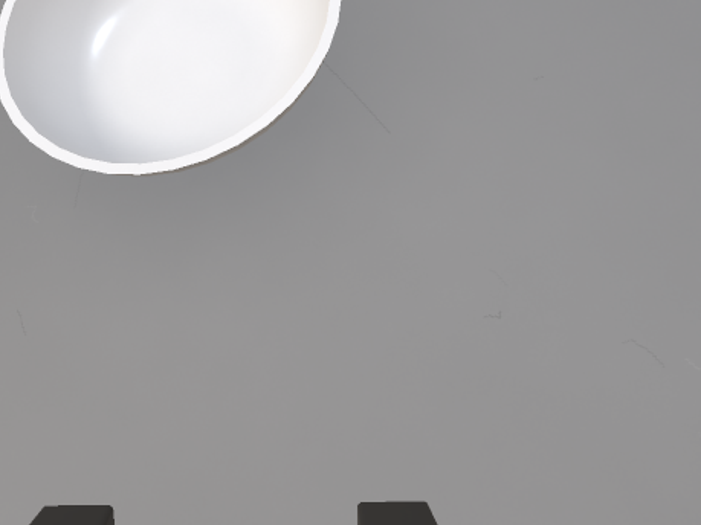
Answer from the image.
Out of the bowl at pixel (167,28) and pixel (442,302), the one further from the camera is the bowl at pixel (167,28).
In camera coordinates, pixel (478,57) has a depth of 21.7 centimetres.
Looking through the camera, pixel (150,142) is about 21.7 centimetres away.
In camera coordinates, pixel (355,304) has a depth of 19.6 centimetres.
Pixel (219,11) sits 23.2 centimetres from the camera.
